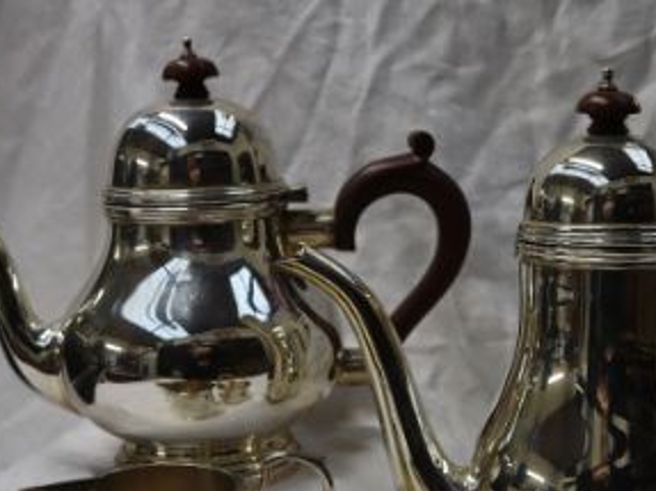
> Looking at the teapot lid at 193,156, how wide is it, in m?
The real-world width of the teapot lid at 193,156 is close to 0.074 metres.
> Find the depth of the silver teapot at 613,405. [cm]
Relative to the camera, the silver teapot at 613,405 sits at a depth of 63.4 centimetres.
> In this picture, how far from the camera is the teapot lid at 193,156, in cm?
The camera sees the teapot lid at 193,156 at a depth of 72.3 centimetres.
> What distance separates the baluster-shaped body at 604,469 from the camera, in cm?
The camera is separated from the baluster-shaped body at 604,469 by 63.1 centimetres.
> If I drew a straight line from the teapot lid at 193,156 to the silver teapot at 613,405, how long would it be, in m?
The distance from the teapot lid at 193,156 to the silver teapot at 613,405 is 0.209 metres.
